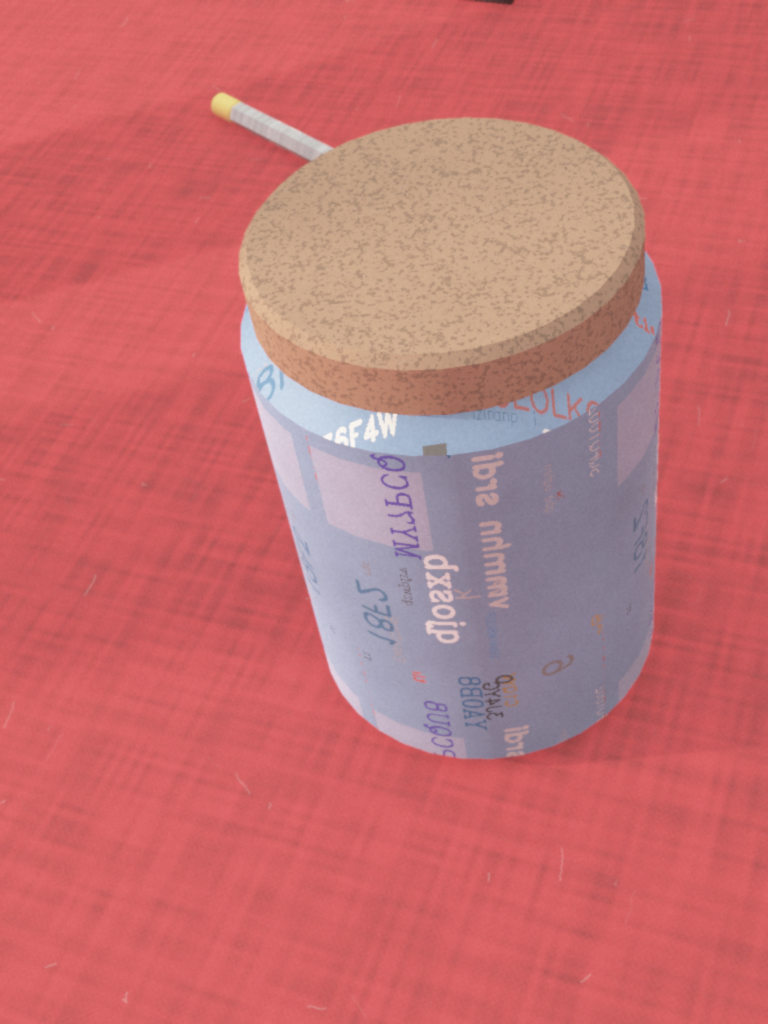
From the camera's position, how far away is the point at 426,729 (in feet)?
1.041

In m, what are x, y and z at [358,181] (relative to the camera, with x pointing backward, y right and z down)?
(-0.273, -0.005, -0.068)

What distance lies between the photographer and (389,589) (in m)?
0.280

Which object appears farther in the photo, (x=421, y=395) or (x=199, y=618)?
(x=199, y=618)

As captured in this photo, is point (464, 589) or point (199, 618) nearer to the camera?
point (464, 589)

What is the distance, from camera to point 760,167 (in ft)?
1.564

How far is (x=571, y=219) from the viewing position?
0.255 m

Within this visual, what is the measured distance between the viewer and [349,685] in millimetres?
328

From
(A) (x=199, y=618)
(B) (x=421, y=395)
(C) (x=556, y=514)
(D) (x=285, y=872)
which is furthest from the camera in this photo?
(A) (x=199, y=618)

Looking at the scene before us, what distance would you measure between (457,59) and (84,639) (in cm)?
31.0

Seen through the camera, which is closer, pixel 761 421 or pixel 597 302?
pixel 597 302

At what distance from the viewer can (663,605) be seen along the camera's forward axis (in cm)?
35.3

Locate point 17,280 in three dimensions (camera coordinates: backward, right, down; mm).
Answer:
(-490, -135, -85)

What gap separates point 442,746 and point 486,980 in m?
0.055

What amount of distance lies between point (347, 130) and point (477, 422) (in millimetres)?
317

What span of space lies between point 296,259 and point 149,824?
15.0 cm

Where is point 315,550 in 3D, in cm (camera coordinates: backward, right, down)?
(-28.9, -1.5, 0.8)

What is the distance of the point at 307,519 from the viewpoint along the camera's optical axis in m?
0.282

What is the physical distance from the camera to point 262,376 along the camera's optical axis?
264mm

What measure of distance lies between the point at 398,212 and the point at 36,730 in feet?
0.573

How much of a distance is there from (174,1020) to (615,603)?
13.4cm

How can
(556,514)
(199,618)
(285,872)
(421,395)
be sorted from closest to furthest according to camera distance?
(421,395)
(556,514)
(285,872)
(199,618)

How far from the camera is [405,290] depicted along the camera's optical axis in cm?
24.7
